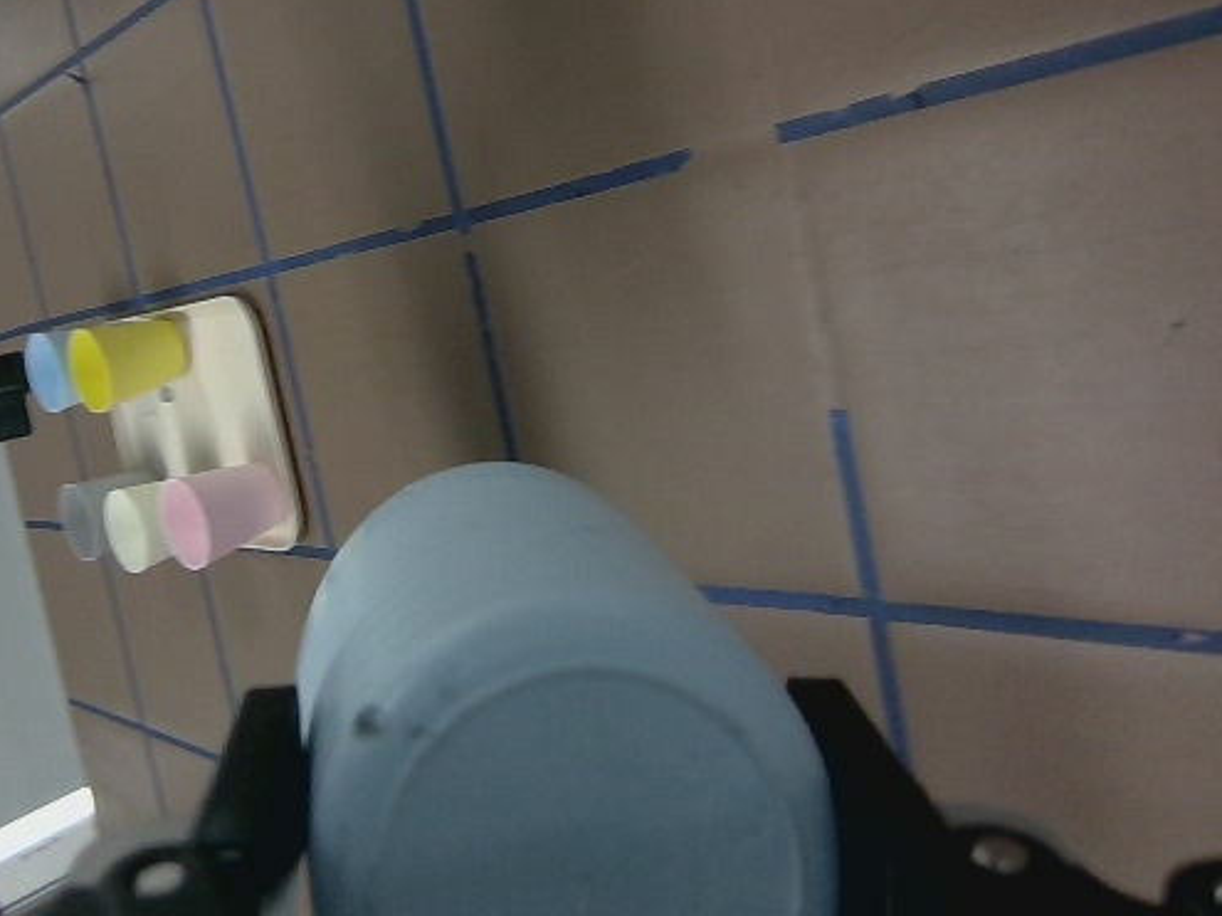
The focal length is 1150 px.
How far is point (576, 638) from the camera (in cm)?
13.1
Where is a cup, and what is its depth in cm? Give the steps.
Location: (119, 361)
Edges: (69, 374), (188, 355)
Size in pixels = √((188 - 69)² + (374 - 355)²) = 121 px
Physical size ≈ 10.8 cm
Depth = focal length × physical size / size in pixels = 1150 × 10.8 / 121 = 102.6 cm
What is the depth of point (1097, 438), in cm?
47.3
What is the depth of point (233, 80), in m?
0.895
